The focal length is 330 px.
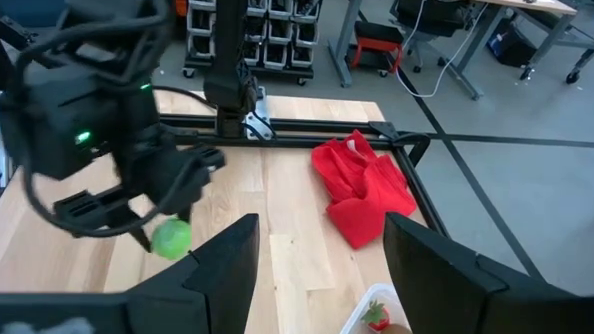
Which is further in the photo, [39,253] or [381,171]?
[381,171]

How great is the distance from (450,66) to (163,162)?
3.335 metres

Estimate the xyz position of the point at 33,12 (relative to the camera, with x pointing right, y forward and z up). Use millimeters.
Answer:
(-1474, 1767, 864)

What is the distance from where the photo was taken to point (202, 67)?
225.5 centimetres

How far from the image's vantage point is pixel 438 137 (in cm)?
225.0

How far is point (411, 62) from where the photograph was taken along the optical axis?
3053 millimetres

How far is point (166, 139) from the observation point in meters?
0.329

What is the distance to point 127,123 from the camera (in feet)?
0.960

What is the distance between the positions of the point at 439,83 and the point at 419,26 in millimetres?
514

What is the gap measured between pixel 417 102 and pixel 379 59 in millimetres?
562

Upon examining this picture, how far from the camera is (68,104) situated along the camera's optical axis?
23.3cm

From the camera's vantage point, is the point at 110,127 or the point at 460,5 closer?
the point at 110,127

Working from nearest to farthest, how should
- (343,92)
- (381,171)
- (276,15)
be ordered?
(381,171) < (276,15) < (343,92)

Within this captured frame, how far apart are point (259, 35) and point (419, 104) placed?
4.285 feet

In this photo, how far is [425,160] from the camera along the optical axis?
6.715 feet

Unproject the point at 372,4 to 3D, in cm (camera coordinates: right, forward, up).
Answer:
(85.1, 368.4, 183.6)

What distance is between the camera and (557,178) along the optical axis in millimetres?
2143

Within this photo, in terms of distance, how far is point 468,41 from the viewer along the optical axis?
313.7 cm

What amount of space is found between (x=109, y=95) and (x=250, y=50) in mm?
2136

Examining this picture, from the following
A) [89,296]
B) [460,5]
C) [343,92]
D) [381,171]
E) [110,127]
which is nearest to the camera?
[89,296]

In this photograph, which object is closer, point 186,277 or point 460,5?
point 186,277

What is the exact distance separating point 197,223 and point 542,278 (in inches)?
68.84

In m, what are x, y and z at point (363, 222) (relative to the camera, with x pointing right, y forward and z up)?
(0.111, 0.547, -0.094)
